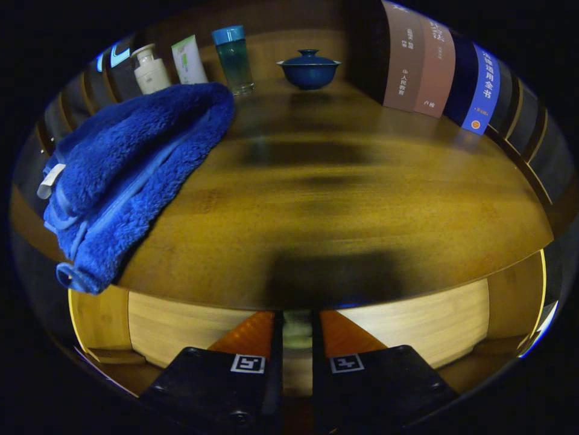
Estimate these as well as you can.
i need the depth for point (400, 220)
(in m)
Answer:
Roughly 0.086m.
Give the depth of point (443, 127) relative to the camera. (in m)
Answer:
Looks like 0.135m.
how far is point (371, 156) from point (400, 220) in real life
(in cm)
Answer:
~5.4cm
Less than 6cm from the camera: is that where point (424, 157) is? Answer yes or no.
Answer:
No.
